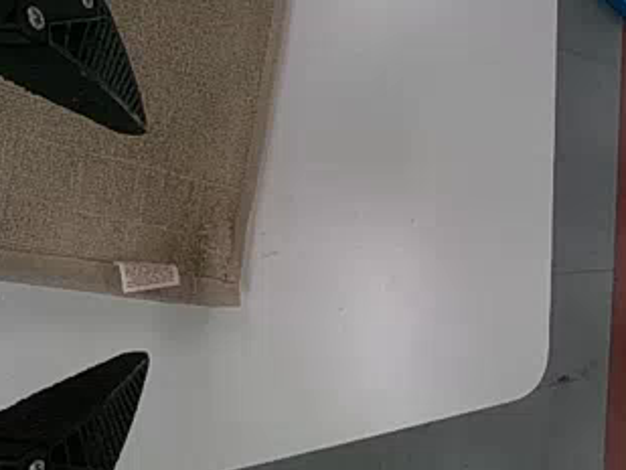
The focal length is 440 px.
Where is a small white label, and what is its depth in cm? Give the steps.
Pixel: (150, 276)
Endpoints: (120, 277), (179, 277)
Size in pixels = 179 - 120 = 59 px
True size ≈ 2.8 cm
Distance from the camera = focal length · true size / size in pixels = 440 · 2.8 / 59 = 20.9 cm
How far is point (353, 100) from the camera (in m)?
0.30
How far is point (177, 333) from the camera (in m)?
0.26
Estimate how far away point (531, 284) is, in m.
0.39
